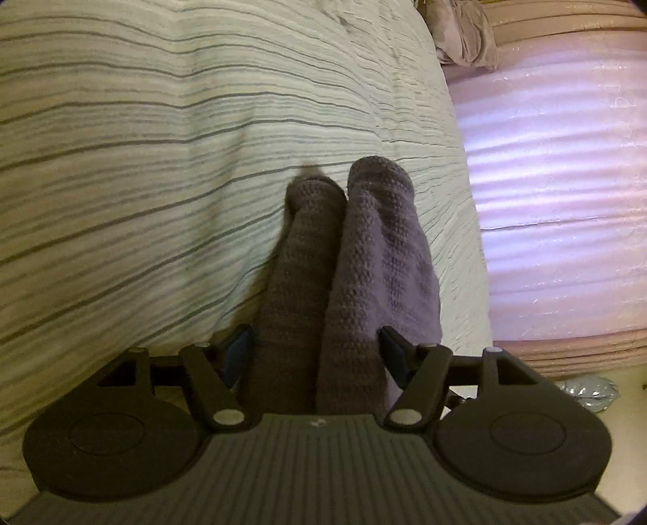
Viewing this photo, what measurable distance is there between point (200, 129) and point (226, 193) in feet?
0.108

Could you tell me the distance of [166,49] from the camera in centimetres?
10.0

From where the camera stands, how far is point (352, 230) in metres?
0.143

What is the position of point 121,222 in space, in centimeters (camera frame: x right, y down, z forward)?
(-7.0, -1.3, 9.1)

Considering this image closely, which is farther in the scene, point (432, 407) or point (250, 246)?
point (250, 246)

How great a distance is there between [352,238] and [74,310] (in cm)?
11.9

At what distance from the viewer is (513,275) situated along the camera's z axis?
136.3 centimetres

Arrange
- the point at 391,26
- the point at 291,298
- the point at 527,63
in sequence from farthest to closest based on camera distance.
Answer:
the point at 527,63 → the point at 391,26 → the point at 291,298

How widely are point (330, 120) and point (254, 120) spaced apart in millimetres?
84

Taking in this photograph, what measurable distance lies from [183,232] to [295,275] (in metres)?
0.054

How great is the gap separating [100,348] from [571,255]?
1748 millimetres

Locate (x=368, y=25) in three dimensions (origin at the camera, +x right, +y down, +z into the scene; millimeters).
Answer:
(68, -320, 320)

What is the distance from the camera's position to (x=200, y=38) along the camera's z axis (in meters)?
0.115

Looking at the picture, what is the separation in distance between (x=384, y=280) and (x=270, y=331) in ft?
0.194

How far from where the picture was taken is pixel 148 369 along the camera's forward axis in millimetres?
75

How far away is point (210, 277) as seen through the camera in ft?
0.407

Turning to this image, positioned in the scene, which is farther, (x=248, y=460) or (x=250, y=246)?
(x=250, y=246)

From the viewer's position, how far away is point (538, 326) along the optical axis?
1.341 m

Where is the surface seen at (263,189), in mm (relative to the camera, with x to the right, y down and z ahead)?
(-28, -36, 152)

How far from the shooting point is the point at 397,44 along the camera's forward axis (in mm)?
428

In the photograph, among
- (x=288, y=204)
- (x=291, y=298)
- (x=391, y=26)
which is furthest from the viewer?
(x=391, y=26)

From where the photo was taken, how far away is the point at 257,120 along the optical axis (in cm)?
14.9

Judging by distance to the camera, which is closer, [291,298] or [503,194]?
[291,298]
